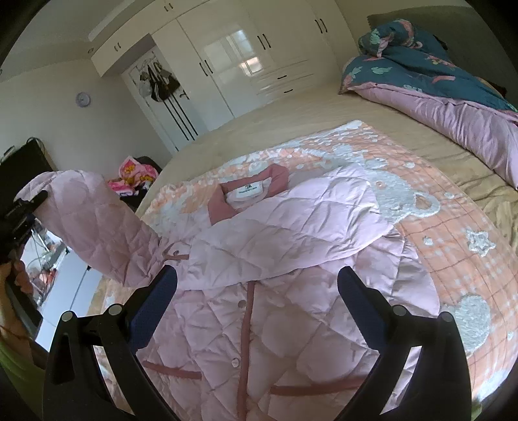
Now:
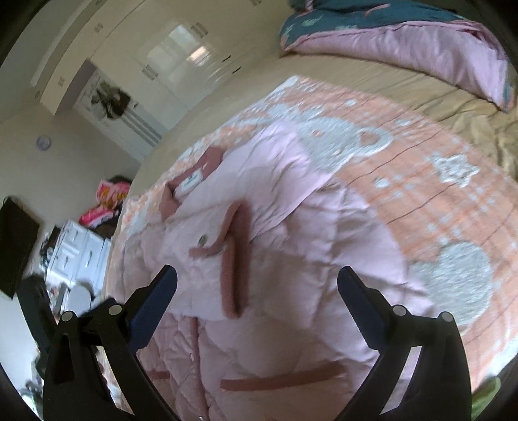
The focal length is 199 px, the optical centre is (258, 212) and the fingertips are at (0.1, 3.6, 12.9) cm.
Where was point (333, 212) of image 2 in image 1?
[396, 256]
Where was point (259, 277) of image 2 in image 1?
[327, 298]
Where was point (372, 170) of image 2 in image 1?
[423, 229]
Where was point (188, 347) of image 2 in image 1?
[234, 351]
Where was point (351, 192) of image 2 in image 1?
[409, 244]
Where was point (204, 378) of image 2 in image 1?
[251, 384]
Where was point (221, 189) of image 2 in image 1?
[295, 211]
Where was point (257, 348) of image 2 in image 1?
[318, 357]
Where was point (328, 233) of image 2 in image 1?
[392, 272]
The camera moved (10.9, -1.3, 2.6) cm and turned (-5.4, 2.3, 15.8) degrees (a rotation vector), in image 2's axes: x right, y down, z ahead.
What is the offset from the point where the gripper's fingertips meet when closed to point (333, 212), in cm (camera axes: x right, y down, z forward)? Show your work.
In image 1: (396, 256)
Lens distortion: too large to triangulate
Depth ≈ 20.7 cm
Right of the camera ≈ 8.2 cm
Down from the camera ≈ -0.1 cm
Offset = (right, down, depth) − fingertips = (8.2, -0.1, 20.7) − (0.1, 3.6, 12.9) = (8.1, -3.7, 7.8) cm
Between the fingers? no
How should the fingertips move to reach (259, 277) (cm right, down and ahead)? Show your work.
In image 1: (327, 298)
Lens distortion: too large to triangulate
Depth ≈ 22.9 cm
Right of the camera ≈ 0.2 cm
Down from the camera ≈ 7.7 cm
Offset = (right, down, depth) − fingertips = (0.2, 7.7, 22.9) − (0.1, 3.6, 12.9) = (0.1, 4.1, 10.0) cm
Between the fingers? no
